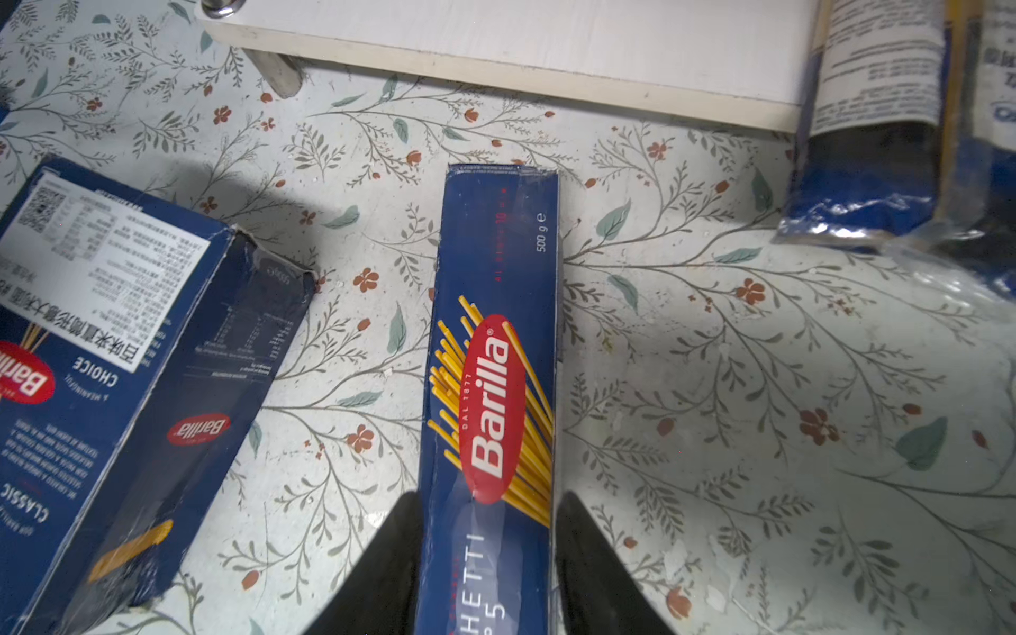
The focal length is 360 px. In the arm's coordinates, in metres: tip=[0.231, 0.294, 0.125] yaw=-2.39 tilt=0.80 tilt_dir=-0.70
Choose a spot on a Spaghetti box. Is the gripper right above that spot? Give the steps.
Spaghetti box: at (153, 311)
Where the gripper would land: (505, 479)
Gap right in the picture ≈ -0.163 m
Gap up in the picture ≈ 0.070 m
Picture right, in the arm's axes = (cos(yaw), sin(yaw)) = (cos(-2.39), sin(-2.39)) = (-0.731, -0.683)
Picture up, in the arm's axes = (-sin(yaw), cos(yaw)) = (0.683, -0.731)
Move = gap right · picture right + gap up · picture up = -0.163 · (-0.731, -0.683) + 0.070 · (0.683, -0.731) = (0.167, 0.060) m
Goal = tip + move = (0.231, 0.294) + (0.167, 0.060) = (0.398, 0.354) m
Length of the move = √(0.167² + 0.060²) = 0.177 m
Lined up (within 0.02 m)? 0.177 ≥ 0.02, so no
